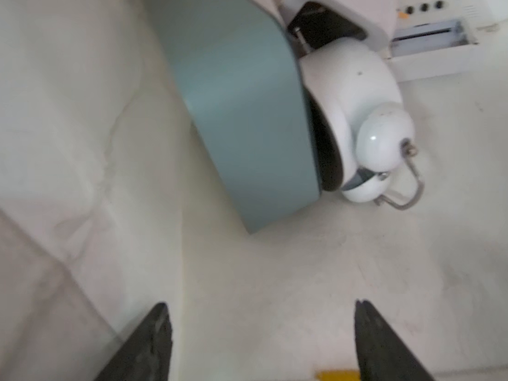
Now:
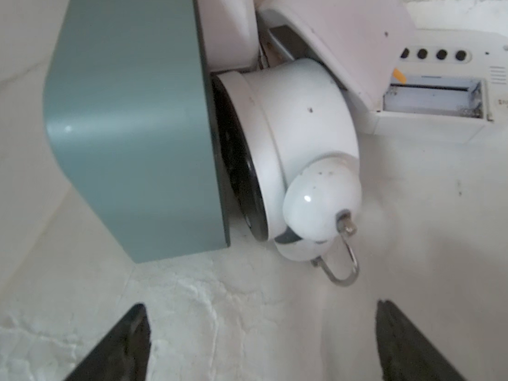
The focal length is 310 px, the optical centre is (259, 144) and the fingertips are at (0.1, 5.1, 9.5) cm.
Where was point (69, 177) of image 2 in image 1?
[204, 144]
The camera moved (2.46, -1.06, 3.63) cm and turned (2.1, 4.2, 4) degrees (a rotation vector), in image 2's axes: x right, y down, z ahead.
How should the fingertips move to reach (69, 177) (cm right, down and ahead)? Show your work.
In image 1: (204, 144)
Lens distortion: small
Without the rotation = (204, 144) rotated by (-2.1, -4.2, -4) degrees = (181, 160)
Parallax in x = 181 - 69 = 112 px
Pixels from centre = 181 - 259 = -78 px
Depth = (focal length * move right - pixels from centre * move ahead) / parallax = (310 * 2.46 - (-78) * 3.63) / 112 = (762.6 - (-283.14)) / 112 = 1045.74 / 112 = 9.3 cm
Right of the camera = (x - centre x) * depth / focal length = (69 - 259) * 9.3 / 310 = -5.7 cm
Down from the camera = (y - centre y) * depth / focal length = (177 - 144) * 9.3 / 310 = 1.0 cm
Offset = (right, down, depth) - fingertips = (-5.7, 1.0, 9.3) - (0.1, 5.1, 9.5) = (-5.8, -4.1, -0.2) cm
Between the fingers? no
